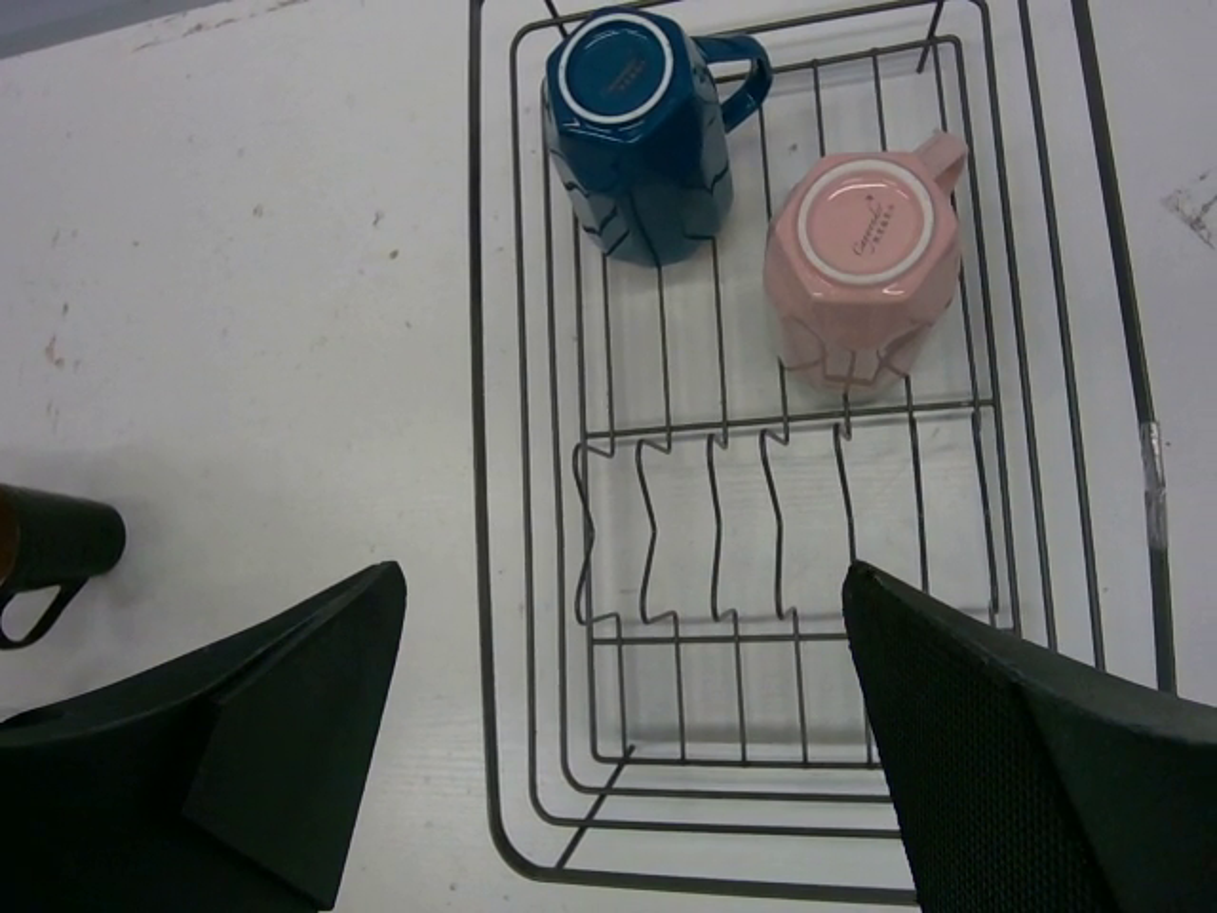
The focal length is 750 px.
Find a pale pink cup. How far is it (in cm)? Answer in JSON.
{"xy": [864, 238], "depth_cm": 26.9}
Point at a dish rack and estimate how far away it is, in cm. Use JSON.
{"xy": [677, 505], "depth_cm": 40.8}
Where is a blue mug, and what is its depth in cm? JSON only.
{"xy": [639, 124], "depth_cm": 29.2}
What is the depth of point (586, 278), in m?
0.433
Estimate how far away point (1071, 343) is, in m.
0.373
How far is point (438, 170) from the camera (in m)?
0.463
